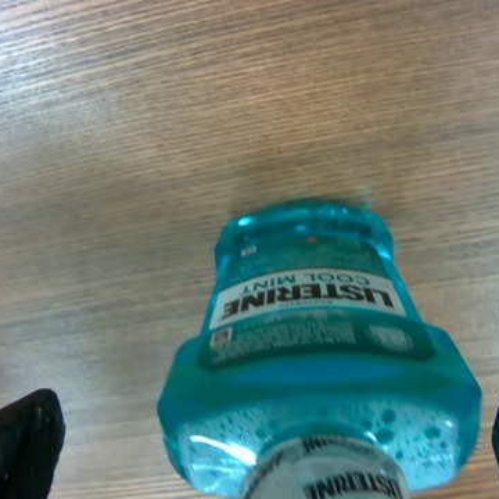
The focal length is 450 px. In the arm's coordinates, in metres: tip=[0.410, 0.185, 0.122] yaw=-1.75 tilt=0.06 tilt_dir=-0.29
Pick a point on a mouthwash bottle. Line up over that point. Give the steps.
Mouthwash bottle: at (320, 399)
Spot straight below the gripper: (277, 337)
Offset right in the image ~ 0.011 m
Offset up in the image ~ -0.008 m
Image right, in the arm's axes = (cos(yaw), sin(yaw)) = (cos(-1.75), sin(-1.75)) = (-0.178, -0.984)
Image up, in the arm's axes = (-sin(yaw), cos(yaw)) = (0.984, -0.178)
Move = offset right * image right + offset up * image up = 0.011 * (-0.178, -0.984) + (-0.008) * (0.984, -0.178) = (-0.010, -0.009) m
New position = tip + move = (0.410, 0.185) + (-0.010, -0.009) = (0.400, 0.176) m
Distance to move = sqrt((-0.010)**2 + (-0.009)**2) = 0.013 m
Already lined up (within 0.02 m)? 0.013 < 0.02, so yes
